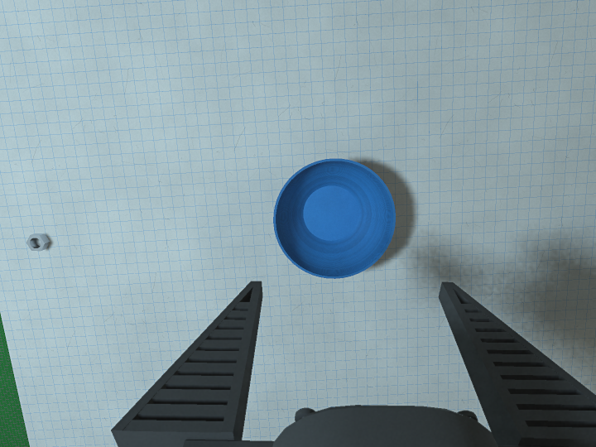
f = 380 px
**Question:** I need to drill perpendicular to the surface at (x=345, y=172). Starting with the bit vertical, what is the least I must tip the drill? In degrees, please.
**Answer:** Around 53 degrees.

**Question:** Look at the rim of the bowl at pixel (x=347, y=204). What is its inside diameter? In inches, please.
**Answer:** Around 3 inches.

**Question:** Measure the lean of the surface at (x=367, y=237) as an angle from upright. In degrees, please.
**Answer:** Around 39 degrees.

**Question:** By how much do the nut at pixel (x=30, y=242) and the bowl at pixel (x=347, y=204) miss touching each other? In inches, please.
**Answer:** Around 7 inches.

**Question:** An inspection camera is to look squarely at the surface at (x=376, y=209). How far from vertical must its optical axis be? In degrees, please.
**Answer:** Around 52 degrees.

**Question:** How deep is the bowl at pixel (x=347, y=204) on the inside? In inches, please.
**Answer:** Around 1 inch.

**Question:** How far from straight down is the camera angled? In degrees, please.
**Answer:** Around 11 degrees.

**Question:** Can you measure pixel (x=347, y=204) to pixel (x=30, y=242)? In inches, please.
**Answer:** Around 10 inches.

